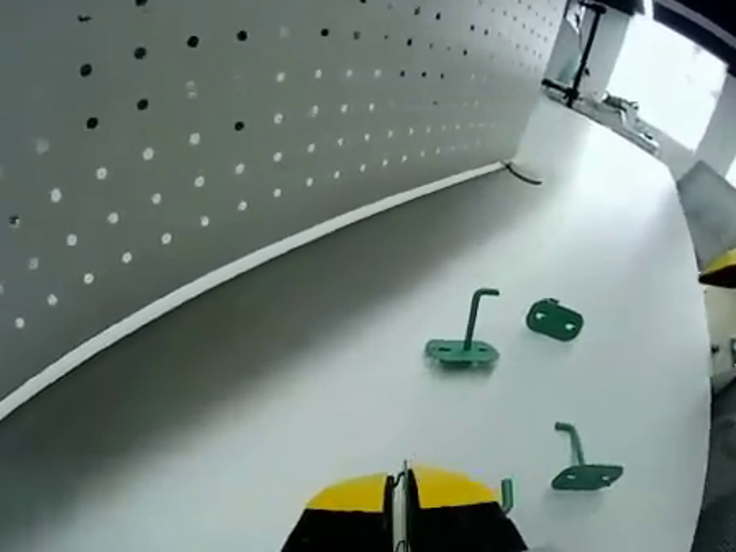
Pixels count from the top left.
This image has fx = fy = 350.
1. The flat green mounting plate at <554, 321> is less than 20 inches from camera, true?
yes
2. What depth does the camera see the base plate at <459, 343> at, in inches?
8.0 inches
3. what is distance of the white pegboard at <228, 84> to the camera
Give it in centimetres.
14.8 centimetres
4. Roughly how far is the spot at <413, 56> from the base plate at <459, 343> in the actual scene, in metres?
0.209 metres
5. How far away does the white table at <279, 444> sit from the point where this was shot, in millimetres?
149 millimetres
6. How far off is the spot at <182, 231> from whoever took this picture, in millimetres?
180 millimetres
